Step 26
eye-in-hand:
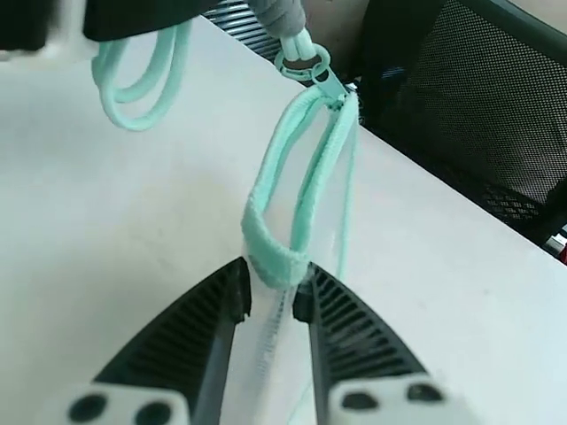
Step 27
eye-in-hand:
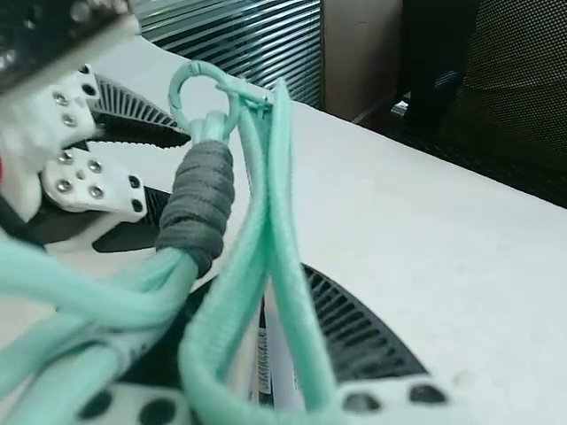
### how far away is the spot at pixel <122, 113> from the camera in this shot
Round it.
7 in

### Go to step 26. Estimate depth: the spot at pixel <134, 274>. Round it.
11 in

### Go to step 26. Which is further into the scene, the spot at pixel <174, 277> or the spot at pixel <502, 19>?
the spot at pixel <502, 19>

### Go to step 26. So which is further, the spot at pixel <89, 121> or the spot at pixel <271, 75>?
the spot at pixel <271, 75>

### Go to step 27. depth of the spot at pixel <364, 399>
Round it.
3 in

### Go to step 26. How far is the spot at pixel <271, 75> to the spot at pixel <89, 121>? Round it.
8 in

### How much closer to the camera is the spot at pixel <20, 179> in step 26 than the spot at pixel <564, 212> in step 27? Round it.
3 in

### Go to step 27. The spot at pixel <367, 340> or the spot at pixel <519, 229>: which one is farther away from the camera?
the spot at pixel <519, 229>

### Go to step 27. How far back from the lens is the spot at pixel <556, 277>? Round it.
13 in

